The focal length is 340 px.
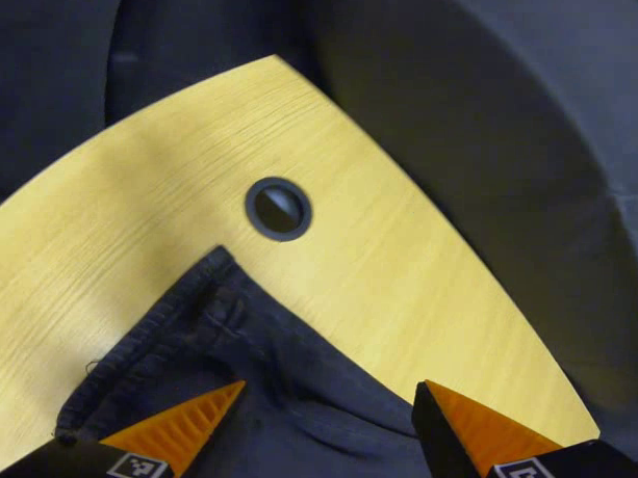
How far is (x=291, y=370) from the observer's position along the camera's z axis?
0.20 metres

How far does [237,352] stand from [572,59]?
330 millimetres

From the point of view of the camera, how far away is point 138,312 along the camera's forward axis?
177 mm

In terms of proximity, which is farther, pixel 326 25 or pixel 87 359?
pixel 326 25

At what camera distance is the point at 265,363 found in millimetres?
196

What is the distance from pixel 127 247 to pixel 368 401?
20.9 cm

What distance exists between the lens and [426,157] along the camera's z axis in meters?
0.32

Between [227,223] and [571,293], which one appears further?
[571,293]

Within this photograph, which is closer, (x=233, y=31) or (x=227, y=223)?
(x=227, y=223)

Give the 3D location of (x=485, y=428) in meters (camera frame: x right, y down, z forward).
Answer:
(0.057, 0.075, 0.088)

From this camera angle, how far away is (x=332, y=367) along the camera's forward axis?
0.22m

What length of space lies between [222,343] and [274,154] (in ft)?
0.58

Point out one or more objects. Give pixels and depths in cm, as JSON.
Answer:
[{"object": "jeans", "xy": [297, 429], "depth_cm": 18.6}, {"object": "bench", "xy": [119, 191], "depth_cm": 19.6}]

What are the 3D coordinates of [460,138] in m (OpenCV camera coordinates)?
(0.127, -0.107, 0.275)

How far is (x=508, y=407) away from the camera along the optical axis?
0.32m

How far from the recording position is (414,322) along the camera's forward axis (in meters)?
0.29

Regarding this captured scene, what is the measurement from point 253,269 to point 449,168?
21.9 cm

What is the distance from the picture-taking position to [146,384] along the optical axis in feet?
0.51
